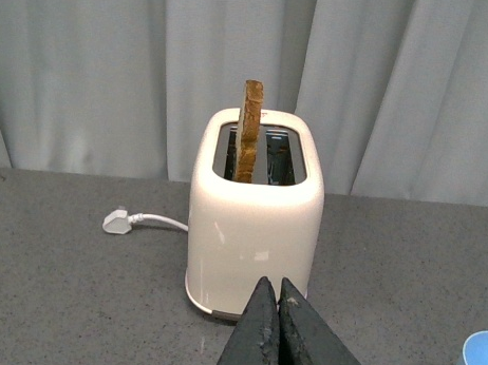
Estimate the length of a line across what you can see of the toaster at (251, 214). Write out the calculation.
Real size: about 12.5 cm
Endpoints: (189, 210), (320, 219)
Apparent size = sqrt((320 - 189)^2 + (219 - 210)^2) = 131 px
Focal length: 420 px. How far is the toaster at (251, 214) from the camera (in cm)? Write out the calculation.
Depth = focal length * real size / apparent size = 420 * 12.5 / 131 = 40.1 cm
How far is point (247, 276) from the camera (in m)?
0.413
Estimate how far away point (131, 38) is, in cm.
59.6
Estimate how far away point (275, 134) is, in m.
0.501
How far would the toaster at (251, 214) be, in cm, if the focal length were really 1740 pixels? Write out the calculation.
Depth = focal length * real size / apparent size = 1740 * 12.5 / 131 = 166.0 cm
